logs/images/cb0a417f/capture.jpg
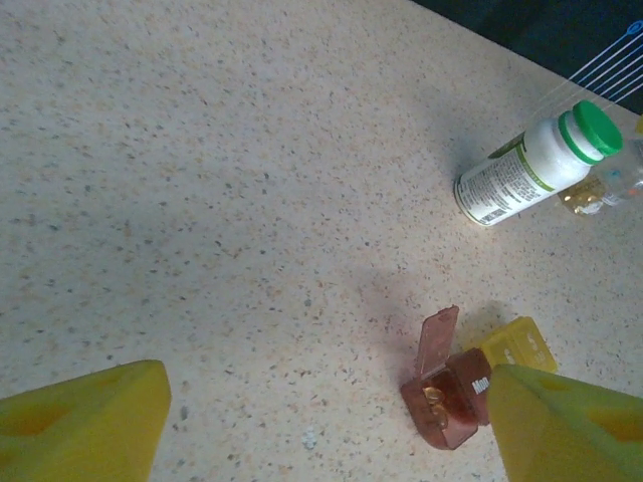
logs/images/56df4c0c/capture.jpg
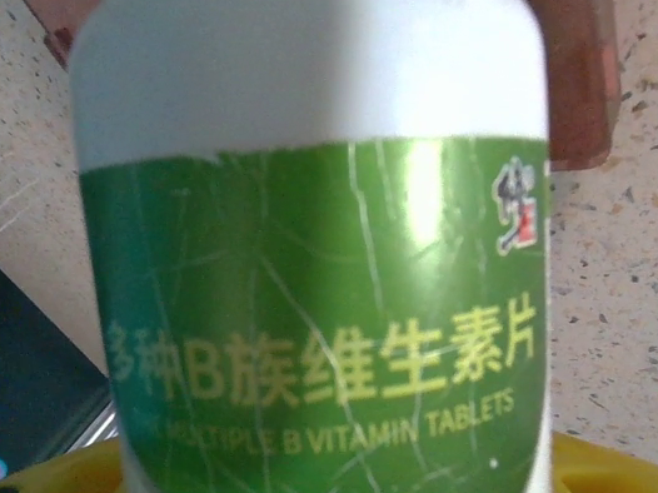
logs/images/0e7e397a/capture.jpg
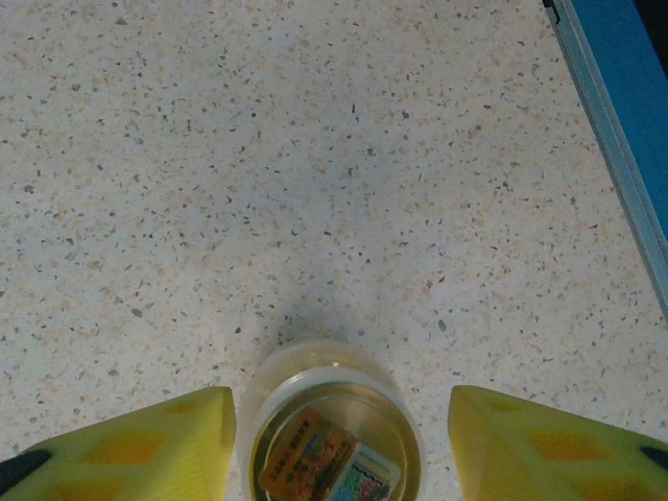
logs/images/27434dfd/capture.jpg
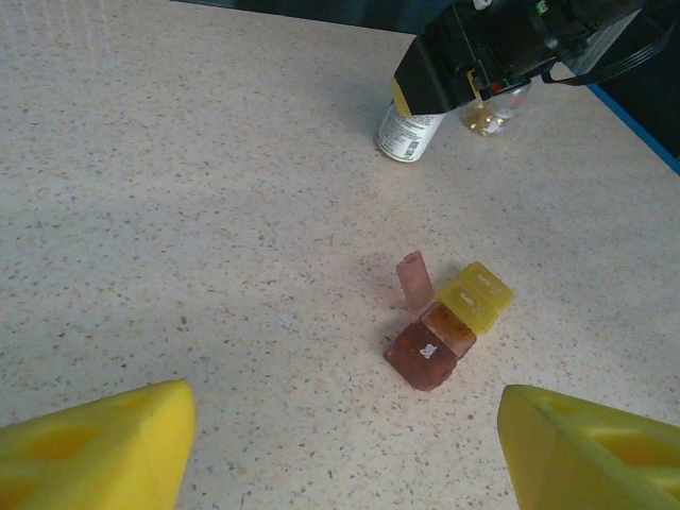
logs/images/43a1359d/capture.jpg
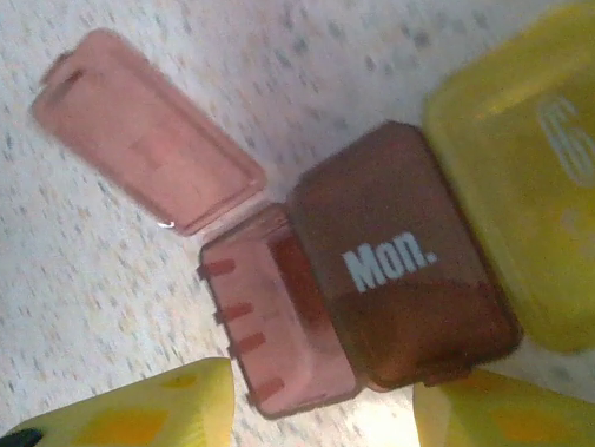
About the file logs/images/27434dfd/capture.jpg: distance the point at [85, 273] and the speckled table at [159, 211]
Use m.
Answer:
0.066 meters
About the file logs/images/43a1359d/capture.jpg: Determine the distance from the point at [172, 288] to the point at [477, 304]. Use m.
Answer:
0.096 meters
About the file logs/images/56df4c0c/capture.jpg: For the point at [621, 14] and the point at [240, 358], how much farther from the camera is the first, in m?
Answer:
0.032 meters
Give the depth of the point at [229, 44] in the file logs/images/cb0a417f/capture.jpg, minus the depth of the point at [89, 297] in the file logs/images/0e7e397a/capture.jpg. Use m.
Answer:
0.104 meters
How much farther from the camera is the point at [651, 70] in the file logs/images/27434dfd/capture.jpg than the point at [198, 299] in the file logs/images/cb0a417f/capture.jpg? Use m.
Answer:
0.481 meters
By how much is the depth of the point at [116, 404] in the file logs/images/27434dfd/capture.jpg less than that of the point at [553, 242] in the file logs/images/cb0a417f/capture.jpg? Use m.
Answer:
0.287 meters
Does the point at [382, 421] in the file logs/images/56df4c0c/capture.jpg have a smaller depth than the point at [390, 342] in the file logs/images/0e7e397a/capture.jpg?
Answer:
Yes
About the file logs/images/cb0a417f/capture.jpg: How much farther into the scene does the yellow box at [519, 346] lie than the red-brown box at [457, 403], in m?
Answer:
0.035 meters
